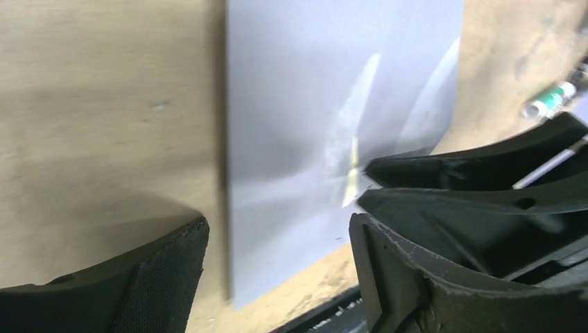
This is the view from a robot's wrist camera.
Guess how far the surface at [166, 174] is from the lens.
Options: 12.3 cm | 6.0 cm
12.3 cm
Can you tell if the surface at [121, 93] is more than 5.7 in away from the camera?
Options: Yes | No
No
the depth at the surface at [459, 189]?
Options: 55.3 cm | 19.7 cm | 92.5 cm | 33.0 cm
19.7 cm
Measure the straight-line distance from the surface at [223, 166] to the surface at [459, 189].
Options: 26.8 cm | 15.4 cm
15.4 cm
